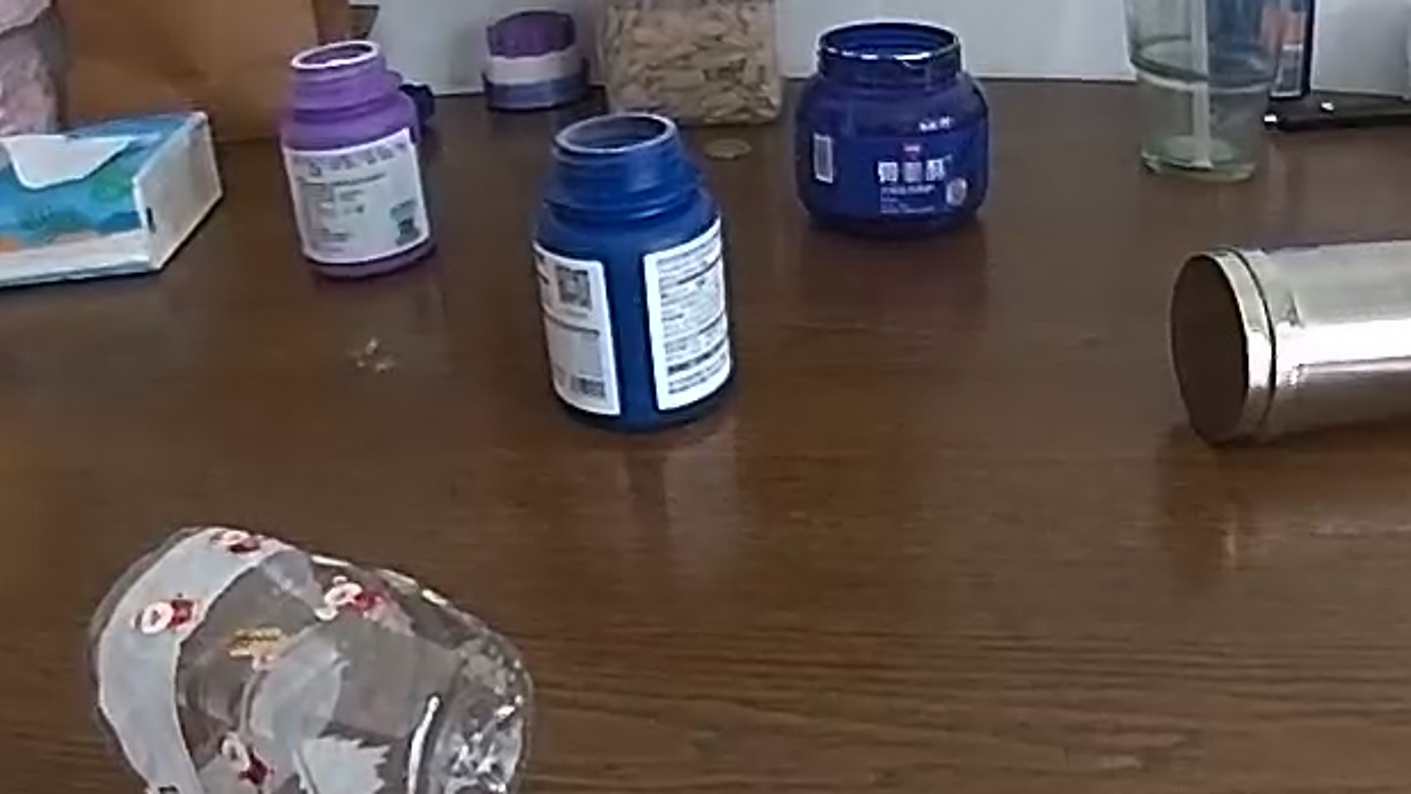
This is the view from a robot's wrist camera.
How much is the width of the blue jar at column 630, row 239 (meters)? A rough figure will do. 0.06 m
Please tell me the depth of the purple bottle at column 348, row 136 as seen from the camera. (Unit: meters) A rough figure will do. 0.59 m
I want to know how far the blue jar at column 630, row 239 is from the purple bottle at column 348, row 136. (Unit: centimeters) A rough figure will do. 20 cm
